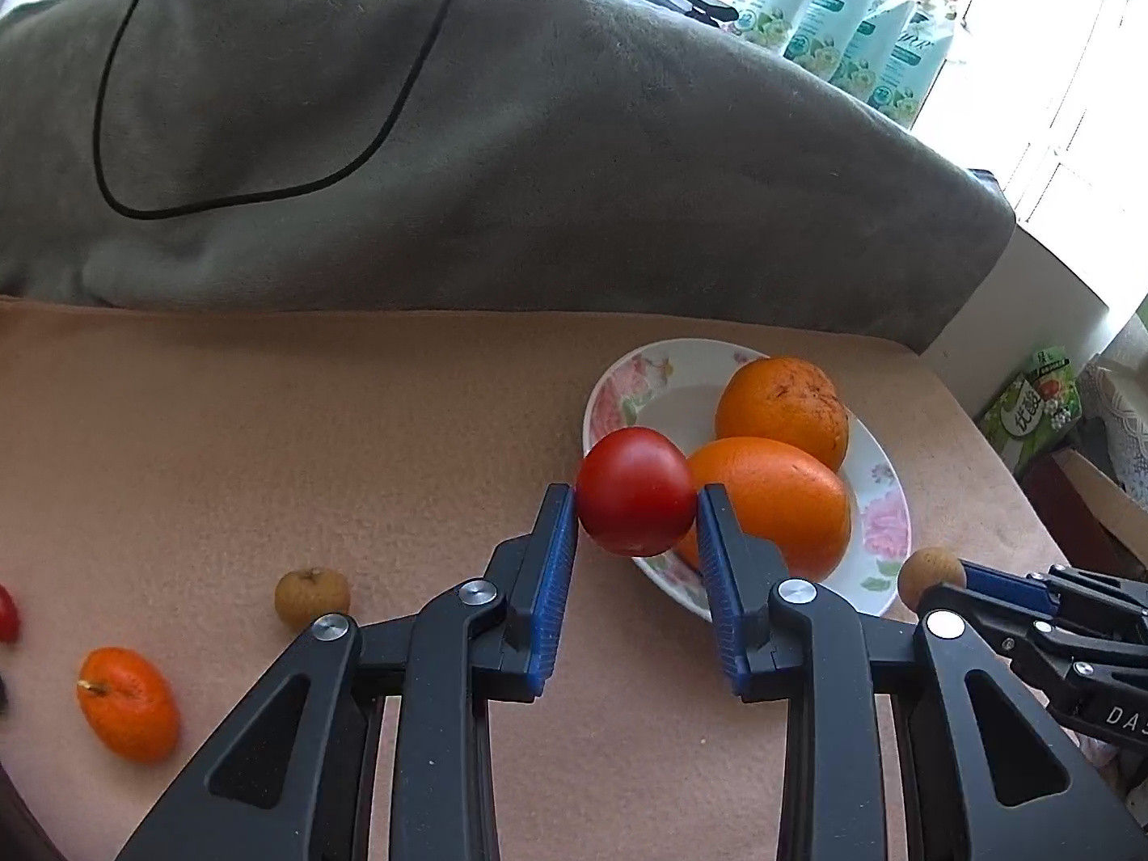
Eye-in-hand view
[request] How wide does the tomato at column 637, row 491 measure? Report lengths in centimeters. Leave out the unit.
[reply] 2.9
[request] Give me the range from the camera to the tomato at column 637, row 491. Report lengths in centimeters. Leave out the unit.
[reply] 11.1
